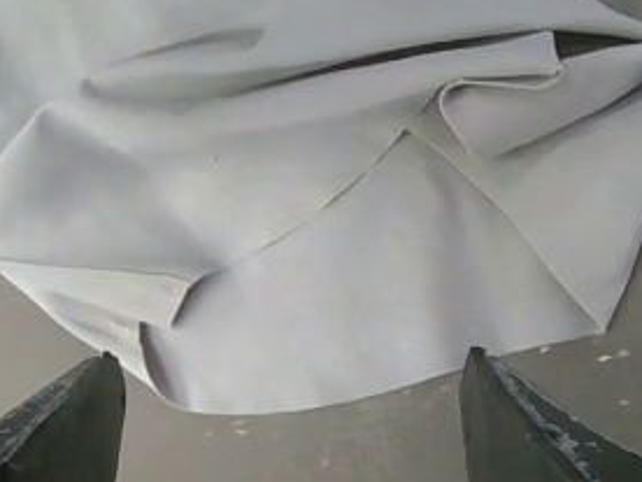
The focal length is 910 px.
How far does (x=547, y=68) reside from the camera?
0.220 m

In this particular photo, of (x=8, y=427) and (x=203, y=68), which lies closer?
(x=8, y=427)

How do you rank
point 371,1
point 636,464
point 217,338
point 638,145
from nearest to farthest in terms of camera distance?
point 636,464, point 638,145, point 371,1, point 217,338

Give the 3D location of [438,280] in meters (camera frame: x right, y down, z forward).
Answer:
(0.030, 0.010, 0.234)

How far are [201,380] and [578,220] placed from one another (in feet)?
0.371

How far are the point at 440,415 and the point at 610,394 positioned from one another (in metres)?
0.043

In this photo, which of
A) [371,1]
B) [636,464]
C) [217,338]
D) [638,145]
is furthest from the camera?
[217,338]

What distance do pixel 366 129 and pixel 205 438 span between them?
99 millimetres

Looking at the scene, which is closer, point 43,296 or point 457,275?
point 457,275

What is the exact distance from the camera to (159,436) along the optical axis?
266mm

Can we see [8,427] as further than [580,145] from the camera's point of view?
No

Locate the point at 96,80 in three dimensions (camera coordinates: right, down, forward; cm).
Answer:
(-6.5, -4.7, 26.5)

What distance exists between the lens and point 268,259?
0.250m

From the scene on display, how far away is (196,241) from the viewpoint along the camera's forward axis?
257mm

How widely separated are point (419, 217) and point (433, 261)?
12 millimetres

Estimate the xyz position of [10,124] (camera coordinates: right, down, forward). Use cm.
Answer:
(-9.5, -3.5, 27.8)

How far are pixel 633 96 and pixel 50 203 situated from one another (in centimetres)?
16.8

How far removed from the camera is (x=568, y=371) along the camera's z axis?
0.224 meters

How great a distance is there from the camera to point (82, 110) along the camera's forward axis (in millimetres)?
268

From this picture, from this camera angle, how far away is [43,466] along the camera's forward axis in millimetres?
102

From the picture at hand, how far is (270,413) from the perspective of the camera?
0.252 metres

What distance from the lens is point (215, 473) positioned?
0.260 m

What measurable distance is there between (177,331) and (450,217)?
86 mm
